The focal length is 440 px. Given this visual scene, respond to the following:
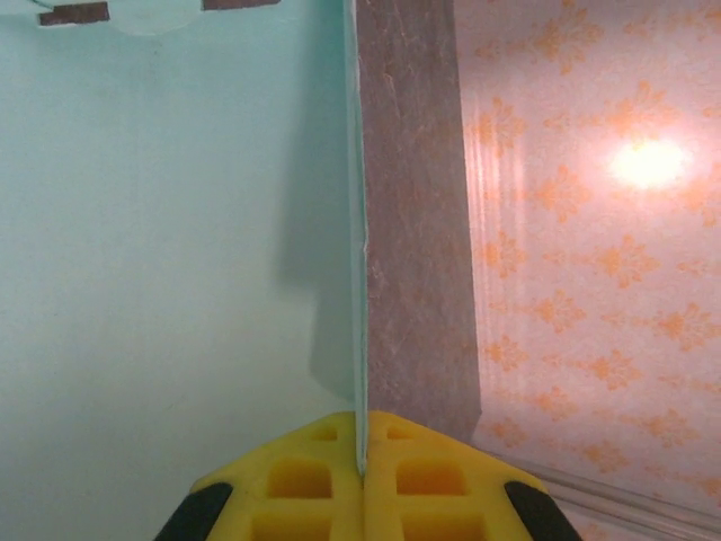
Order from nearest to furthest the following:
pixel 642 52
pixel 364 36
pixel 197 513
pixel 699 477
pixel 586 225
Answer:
pixel 197 513 → pixel 364 36 → pixel 642 52 → pixel 586 225 → pixel 699 477

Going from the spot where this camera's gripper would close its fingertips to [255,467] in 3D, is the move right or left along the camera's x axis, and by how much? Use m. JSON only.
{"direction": "left", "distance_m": 0.017}

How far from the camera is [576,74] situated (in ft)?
1.282

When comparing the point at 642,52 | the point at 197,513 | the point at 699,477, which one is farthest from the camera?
the point at 699,477

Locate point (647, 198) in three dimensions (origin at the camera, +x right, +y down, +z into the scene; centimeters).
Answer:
(26.5, -6.4, 41.1)

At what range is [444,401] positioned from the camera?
48.2 centimetres

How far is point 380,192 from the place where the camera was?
31.5cm

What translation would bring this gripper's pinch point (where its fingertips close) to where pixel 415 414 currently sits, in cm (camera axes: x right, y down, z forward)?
(4.6, 10.3, 31.8)

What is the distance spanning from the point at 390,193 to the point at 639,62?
0.245 m

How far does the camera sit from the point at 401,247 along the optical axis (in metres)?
0.353

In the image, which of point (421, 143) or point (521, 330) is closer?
point (421, 143)

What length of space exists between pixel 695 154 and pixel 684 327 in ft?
0.589

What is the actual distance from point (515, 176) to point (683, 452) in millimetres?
386

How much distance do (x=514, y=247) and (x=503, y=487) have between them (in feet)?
1.517

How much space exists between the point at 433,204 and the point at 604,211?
178 mm

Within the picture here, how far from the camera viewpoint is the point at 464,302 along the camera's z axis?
51.5 centimetres

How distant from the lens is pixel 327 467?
0.230 feet

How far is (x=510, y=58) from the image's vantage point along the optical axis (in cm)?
40.9

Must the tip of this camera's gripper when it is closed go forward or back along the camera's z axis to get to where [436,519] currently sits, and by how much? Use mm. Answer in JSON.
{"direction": "back", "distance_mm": 35}

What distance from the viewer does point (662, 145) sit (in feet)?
1.266

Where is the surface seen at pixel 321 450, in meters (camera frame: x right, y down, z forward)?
(-0.007, 0.031, 0.074)

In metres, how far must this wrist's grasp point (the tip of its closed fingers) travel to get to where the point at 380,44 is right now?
0.276

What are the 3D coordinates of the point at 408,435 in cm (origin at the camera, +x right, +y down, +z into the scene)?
(0.8, 3.0, 7.9)

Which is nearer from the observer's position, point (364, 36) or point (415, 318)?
point (364, 36)

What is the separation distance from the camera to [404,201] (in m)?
0.352

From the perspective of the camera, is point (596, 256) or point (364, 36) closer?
point (364, 36)

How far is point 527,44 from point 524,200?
0.150m
